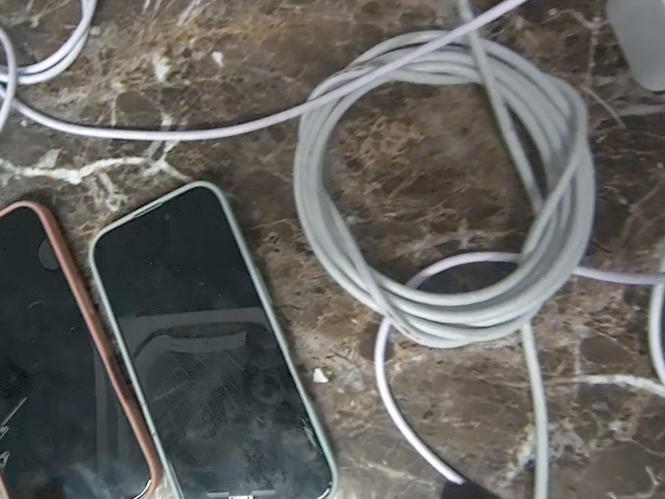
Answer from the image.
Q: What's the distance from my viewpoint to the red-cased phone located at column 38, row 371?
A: 221 millimetres
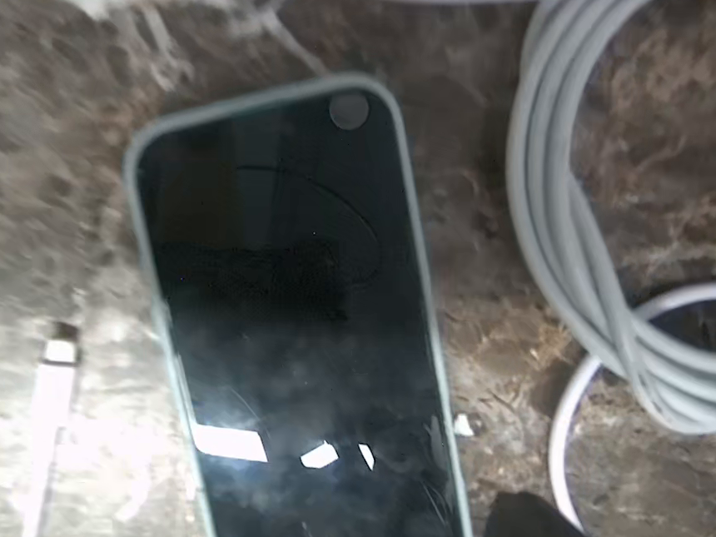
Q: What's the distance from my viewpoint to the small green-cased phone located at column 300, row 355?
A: 157 millimetres
